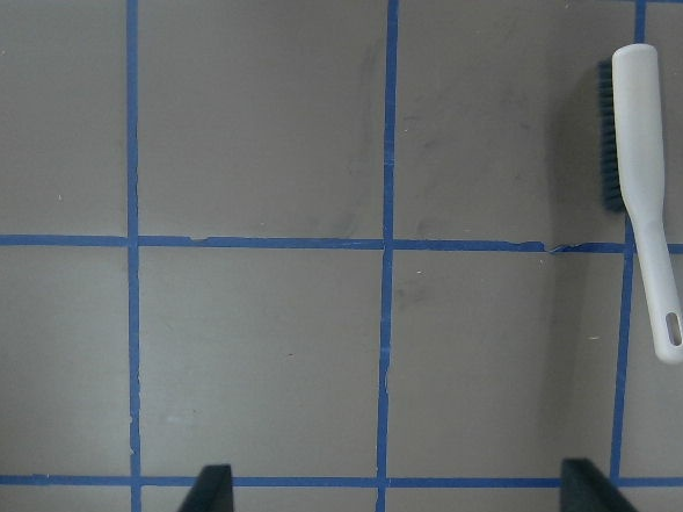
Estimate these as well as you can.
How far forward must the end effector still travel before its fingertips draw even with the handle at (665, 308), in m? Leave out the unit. 0.295
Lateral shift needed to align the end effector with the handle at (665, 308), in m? 0.251 to the right
